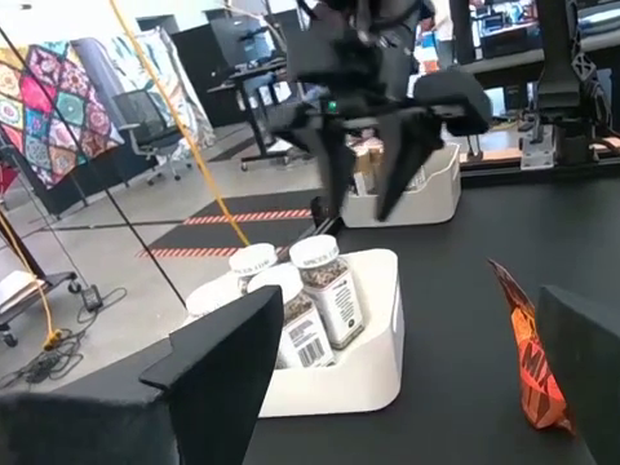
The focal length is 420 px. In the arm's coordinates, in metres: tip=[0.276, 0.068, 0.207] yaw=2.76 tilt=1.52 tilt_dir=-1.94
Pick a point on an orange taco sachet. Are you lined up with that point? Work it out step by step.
Orange taco sachet: pixel (543, 399)
Where the gripper would land, going straight down: below the picture
Offset right in the picture ≈ 0.068 m
Offset up in the picture ≈ 0.123 m
Picture right, in the arm's axes = (cos(yaw), sin(yaw)) = (cos(2.76), sin(2.76)) = (-0.928, 0.372)
Picture up, in the arm's axes = (-sin(yaw), cos(yaw)) = (-0.372, -0.928)
Move = offset right × picture right + offset up × picture up = 0.068 × (-0.928, 0.372) + 0.123 × (-0.372, -0.928) = (-0.109, -0.089) m
New position = tip + move = (0.276, 0.068) + (-0.109, -0.089) = (0.167, -0.021) m
Distance to move = √((-0.109)² + (-0.089)²) = 0.141 m
Lined up (within 0.02 m)? 0.141 ≥ 0.02, so no
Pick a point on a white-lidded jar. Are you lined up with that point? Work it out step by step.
White-lidded jar: pixel (305, 350)
Where the gripper would land, going straight down: below the picture
Offset right in the picture ≈ -0.106 m
Offset up in the picture ≈ 0.199 m
Picture right, in the arm's axes = (cos(yaw), sin(yaw)) = (cos(2.76), sin(2.76)) = (-0.928, 0.372)
Picture up, in the arm's axes = (-sin(yaw), cos(yaw)) = (-0.372, -0.928)
Move = offset right × picture right + offset up × picture up = -0.106 × (-0.928, 0.372) + 0.199 × (-0.372, -0.928) = (0.024, -0.224) m
New position = tip + move = (0.276, 0.068) + (0.024, -0.224) = (0.300, -0.156) m
Distance to move = √(0.024² + (-0.224)²) = 0.225 m
Lined up (within 0.02 m)? 0.225 ≥ 0.02, so no
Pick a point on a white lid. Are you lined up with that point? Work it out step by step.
White lid: pixel (313, 252)
Where the gripper would land, going straight down: below the picture
Offset right in the picture ≈ -0.086 m
Offset up in the picture ≈ 0.248 m
Picture right, in the arm's axes = (cos(yaw), sin(yaw)) = (cos(2.76), sin(2.76)) = (-0.928, 0.372)
Picture up, in the arm's axes = (-sin(yaw), cos(yaw)) = (-0.372, -0.928)
Move = offset right × picture right + offset up × picture up = -0.086 × (-0.928, 0.372) + 0.248 × (-0.372, -0.928) = (-0.012, -0.262) m
New position = tip + move = (0.276, 0.068) + (-0.012, -0.262) = (0.264, -0.194) m
Distance to move = √((-0.012)² + (-0.262)²) = 0.262 m
Lined up (within 0.02 m)? 0.262 ≥ 0.02, so no
